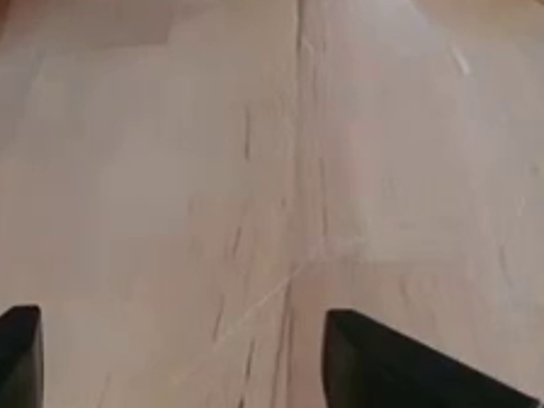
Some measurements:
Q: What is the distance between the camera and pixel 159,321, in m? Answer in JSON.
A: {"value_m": 0.196}
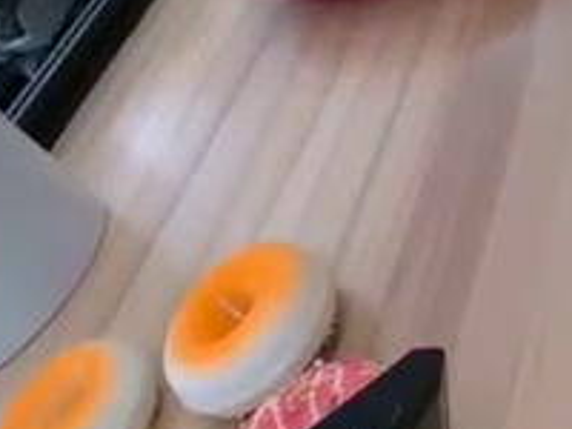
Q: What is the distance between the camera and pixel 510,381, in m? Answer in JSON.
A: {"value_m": 0.191}
